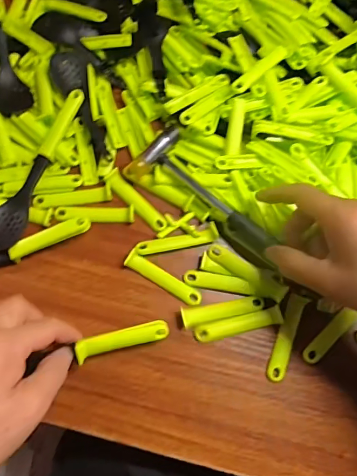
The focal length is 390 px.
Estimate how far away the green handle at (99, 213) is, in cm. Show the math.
Edges: (53, 214), (134, 214)
True size across the line of sight ≈ 7.7 cm
Size in the image = 134 − 53 = 81 px
Distance = focal length × true size ÷ size in the image = 390 × 7.7 ÷ 81 = 37.1 cm
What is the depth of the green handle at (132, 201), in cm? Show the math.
Edges: (108, 174), (163, 229)
True size across the line of sight ≈ 7.5 cm
Size in the image = √((163 − 108)² + (229 − 174)²) = 78 px
Distance = focal length × true size ÷ size in the image = 390 × 7.5 ÷ 78 = 37.5 cm
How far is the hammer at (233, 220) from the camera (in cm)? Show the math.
Edges: (130, 163), (316, 295)
True size across the line of sight ≈ 21.5 cm
Size in the image = √((316 − 130)² + (295 − 163)²) = 228 px
Distance = focal length × true size ÷ size in the image = 390 × 21.5 ÷ 228 = 36.8 cm
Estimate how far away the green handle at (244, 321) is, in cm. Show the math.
Edges: (194, 336), (281, 313)
True size across the line of sight ≈ 7.9 cm
Size in the image = √((281 − 194)² + (336 − 313)²) = 90 px
Distance = focal length × true size ÷ size in the image = 390 × 7.9 ÷ 90 = 34.2 cm
